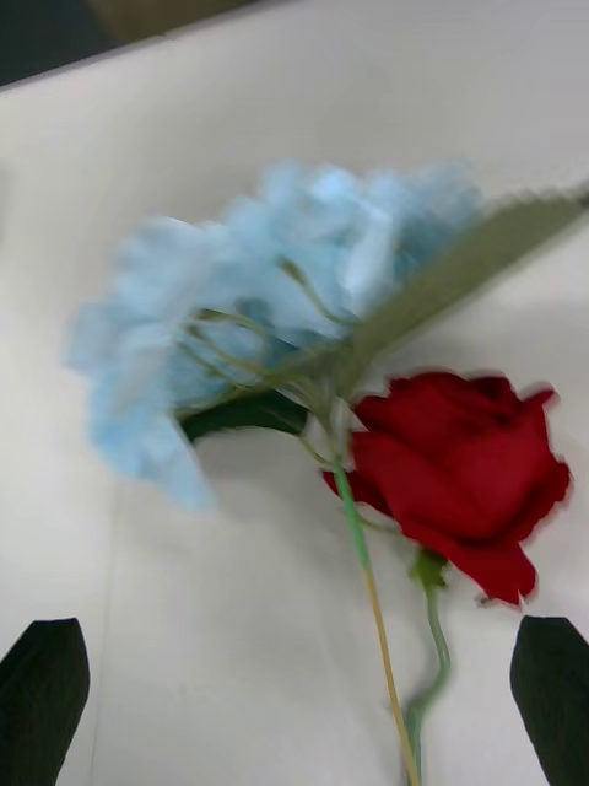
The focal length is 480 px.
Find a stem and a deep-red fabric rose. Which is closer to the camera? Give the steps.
Stem: pixel (416, 710), depth: about 20.7 cm
Deep-red fabric rose: pixel (473, 473), depth: about 15.8 cm
Depths: 15.8 < 20.7
Answer: deep-red fabric rose
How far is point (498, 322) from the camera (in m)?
0.23
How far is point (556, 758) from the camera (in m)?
0.08
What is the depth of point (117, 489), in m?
0.28
